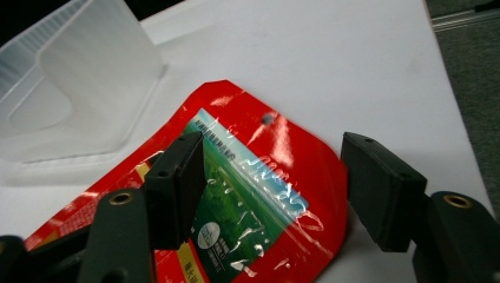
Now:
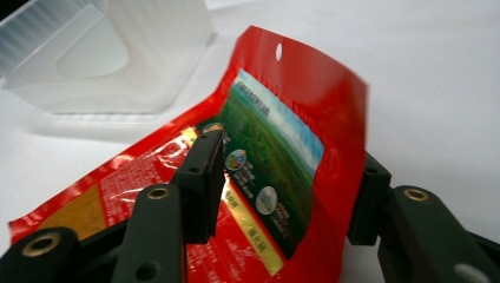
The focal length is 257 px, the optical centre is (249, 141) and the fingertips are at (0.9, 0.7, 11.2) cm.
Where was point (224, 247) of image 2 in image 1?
[163, 282]
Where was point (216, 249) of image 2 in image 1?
out of view
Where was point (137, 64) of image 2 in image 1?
[83, 110]
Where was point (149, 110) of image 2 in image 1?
[107, 149]
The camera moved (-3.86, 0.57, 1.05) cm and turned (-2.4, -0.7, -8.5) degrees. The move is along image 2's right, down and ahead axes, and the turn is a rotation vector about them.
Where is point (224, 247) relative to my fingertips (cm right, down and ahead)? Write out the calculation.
In image 1: (163, 282)
Lens distortion: small
With the camera's turn undone = (163, 282) rotated by (2.4, 0.7, 8.5) degrees = (150, 254)
Shift in x = 150 − 224 = -74 px
Pixels from centre = 150 − 249 = -99 px
Depth = (focal length × move right − pixels from centre × move ahead) / shift = (257 × (-3.86) − (-99) × 1.05) / (-74) = (-992.02 − (-103.95)) / (-74) = -888.07 / (-74) = 12.0 cm
Right of the camera = (x − centre x) × depth / focal length = (224 − 249) × 12.0 / 257 = -1.2 cm
Down from the camera = (y − centre y) × depth / focal length = (247 − 141) × 12.0 / 257 = 4.9 cm
Offset = (right, down, depth) − fingertips = (-1.2, 4.9, 12.0) − (0.9, 0.7, 11.2) = (-2.1, 4.2, 0.8) cm
Would closing now pinch that exact spot? no
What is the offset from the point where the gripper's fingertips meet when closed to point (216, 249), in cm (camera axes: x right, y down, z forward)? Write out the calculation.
In image 1: out of view, so can't triangulate
Estimated depth ≈ 12.6 cm
Right of the camera = (x − centre x) × depth / focal length = (216 − 249) × 12.6 / 257 = -1.6 cm
Down from the camera = (y − centre y) × depth / focal length = (249 − 141) × 12.6 / 257 = 5.3 cm
Offset = (right, down, depth) − fingertips = (-1.6, 5.3, 12.6) − (0.9, 0.7, 11.2) = (-2.5, 4.6, 1.4) cm
Would closing now pinch that exact spot? no
